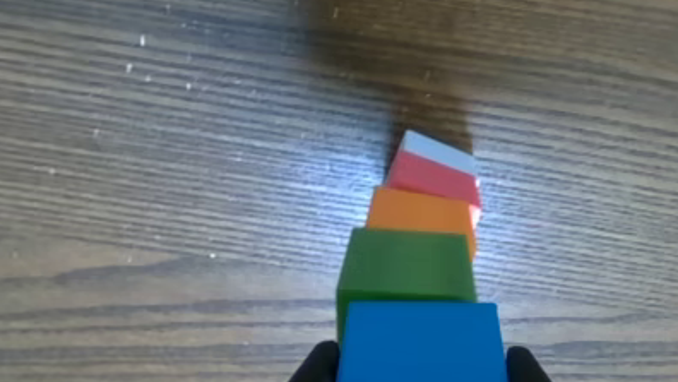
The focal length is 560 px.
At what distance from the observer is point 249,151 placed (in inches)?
8.19

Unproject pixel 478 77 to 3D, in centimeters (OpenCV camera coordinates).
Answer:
(4.8, -3.8, 18.6)

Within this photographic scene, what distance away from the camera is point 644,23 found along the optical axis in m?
0.172

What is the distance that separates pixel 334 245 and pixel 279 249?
0.021m

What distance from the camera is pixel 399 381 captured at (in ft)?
0.267

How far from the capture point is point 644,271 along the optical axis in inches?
7.94

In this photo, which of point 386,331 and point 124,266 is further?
point 124,266

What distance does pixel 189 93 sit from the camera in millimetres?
204

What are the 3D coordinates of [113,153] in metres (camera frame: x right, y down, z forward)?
(-0.080, -0.013, 0.215)

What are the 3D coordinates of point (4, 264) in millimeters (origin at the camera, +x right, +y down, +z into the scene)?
(-131, 29, 239)

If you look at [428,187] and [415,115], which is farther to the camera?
[415,115]

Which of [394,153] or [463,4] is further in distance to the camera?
[394,153]

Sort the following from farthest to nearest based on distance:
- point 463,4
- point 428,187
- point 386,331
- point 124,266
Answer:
point 124,266 > point 463,4 > point 428,187 > point 386,331

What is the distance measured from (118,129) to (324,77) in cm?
7.7

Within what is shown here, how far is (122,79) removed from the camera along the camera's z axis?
20.5cm

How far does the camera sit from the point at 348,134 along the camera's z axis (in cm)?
20.0

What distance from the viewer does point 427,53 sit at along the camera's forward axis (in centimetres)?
18.6

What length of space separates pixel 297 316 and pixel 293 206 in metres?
0.048

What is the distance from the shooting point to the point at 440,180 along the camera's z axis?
0.162m

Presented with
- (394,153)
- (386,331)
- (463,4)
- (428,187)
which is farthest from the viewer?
(394,153)

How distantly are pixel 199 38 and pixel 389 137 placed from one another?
2.82 inches

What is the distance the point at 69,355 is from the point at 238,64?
0.148 m
